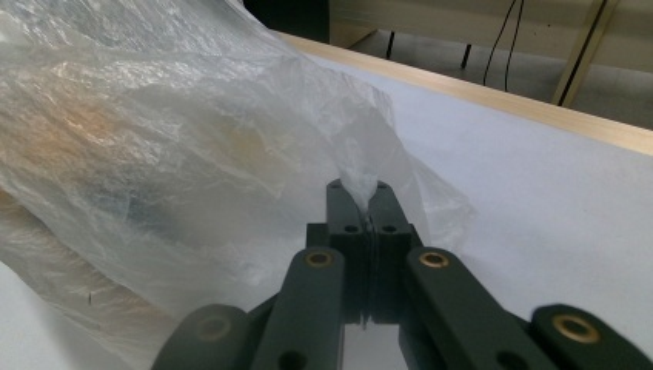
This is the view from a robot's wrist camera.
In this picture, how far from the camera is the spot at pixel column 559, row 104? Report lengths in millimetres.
Close to 1347 millimetres.
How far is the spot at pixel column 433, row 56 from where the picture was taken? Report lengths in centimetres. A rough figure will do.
It's roughly 196 centimetres from the lens.
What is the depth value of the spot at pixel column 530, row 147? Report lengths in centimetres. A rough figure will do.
28 centimetres or so.
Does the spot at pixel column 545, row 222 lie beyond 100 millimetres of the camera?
yes
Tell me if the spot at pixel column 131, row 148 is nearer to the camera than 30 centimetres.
yes
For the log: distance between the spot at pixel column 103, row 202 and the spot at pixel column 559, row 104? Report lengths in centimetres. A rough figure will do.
It comes to 162 centimetres.
